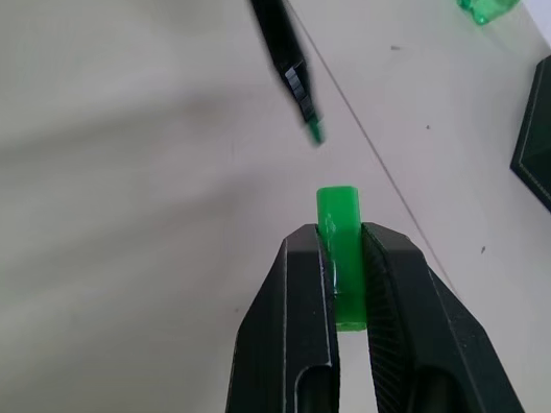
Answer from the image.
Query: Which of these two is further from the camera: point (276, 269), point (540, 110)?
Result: My answer is point (540, 110).
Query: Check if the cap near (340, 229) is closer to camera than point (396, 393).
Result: No
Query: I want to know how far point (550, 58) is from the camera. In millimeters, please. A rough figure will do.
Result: Depth: 466 mm.
